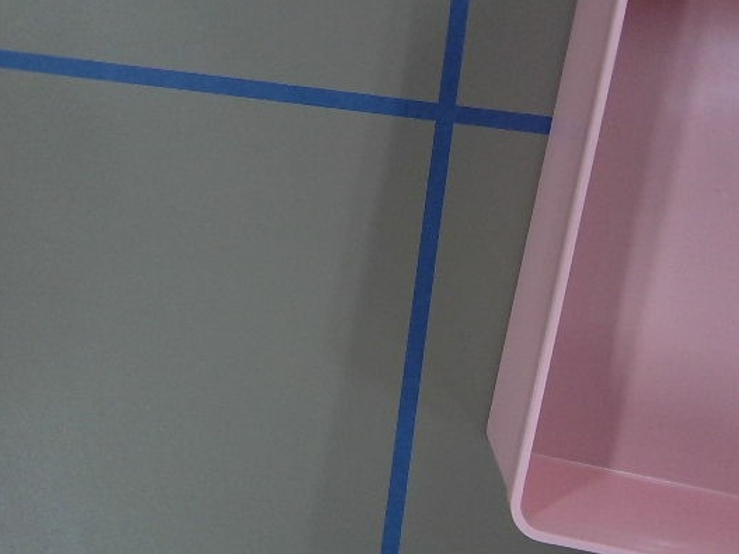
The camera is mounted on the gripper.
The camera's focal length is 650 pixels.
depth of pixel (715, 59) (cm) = 36.2
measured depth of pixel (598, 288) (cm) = 36.5
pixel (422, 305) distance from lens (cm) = 36.5
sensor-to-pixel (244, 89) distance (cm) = 36.0
